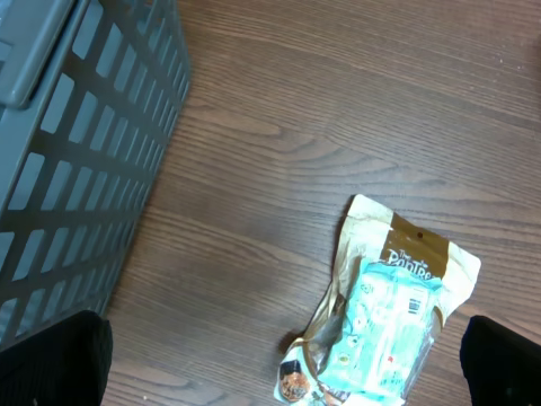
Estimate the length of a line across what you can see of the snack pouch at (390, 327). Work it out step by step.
True size ≈ 11.4 cm
Opposite edges: (322, 298), (432, 346)
Apparent size = √((432 - 322)² + (346 - 298)²) = 120 px
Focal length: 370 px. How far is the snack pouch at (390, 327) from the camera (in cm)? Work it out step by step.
Distance = focal length × true size / apparent size = 370 × 11.4 / 120 = 35.1 cm
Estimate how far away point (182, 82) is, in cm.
35.2
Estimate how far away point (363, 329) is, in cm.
33.9
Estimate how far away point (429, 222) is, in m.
0.393
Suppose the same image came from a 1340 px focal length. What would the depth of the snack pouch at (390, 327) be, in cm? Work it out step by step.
Distance = focal length × true size / apparent size = 1340 × 11.4 / 120 = 127.3 cm
